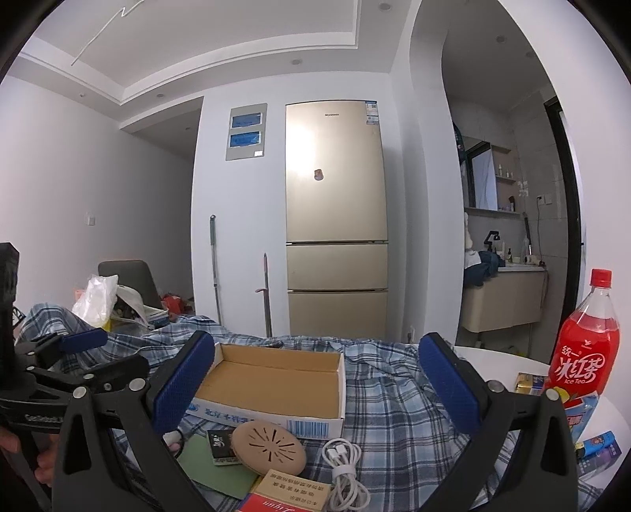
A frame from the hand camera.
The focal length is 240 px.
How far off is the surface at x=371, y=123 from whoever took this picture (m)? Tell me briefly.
Looking through the camera, the surface at x=371, y=123 is about 1.14 meters away.
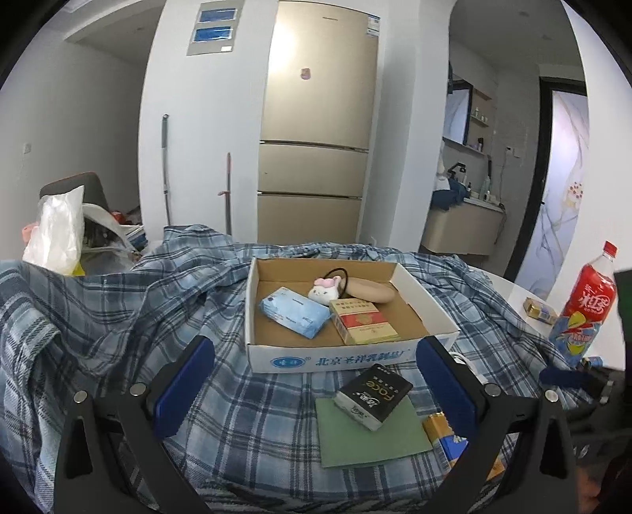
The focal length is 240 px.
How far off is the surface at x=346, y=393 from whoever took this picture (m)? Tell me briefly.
Looking through the camera, the surface at x=346, y=393 is about 0.18 meters away.
